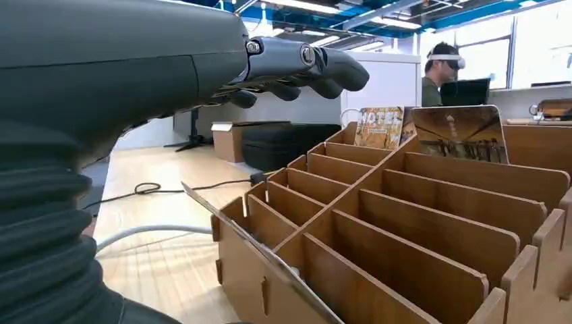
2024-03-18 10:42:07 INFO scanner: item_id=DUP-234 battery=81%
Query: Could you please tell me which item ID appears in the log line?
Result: The item ID is DUP-234.
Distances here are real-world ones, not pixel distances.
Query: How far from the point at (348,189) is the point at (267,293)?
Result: about 8.1 centimeters
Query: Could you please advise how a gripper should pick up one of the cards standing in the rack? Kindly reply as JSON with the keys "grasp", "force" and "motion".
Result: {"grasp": "pinch the exposed top edge across its thin sides", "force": "gentle, to avoid bending it", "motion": "lift straight up out of the slot"}
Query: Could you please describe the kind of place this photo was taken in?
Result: It looks like a bright indoor office or lab with large windows and ceiling lights.
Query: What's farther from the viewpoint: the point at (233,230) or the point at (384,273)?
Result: the point at (233,230)
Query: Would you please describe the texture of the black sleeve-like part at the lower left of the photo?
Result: It has thick ridges running around it, like a bellows.
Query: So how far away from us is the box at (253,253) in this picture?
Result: about 17.9 centimeters
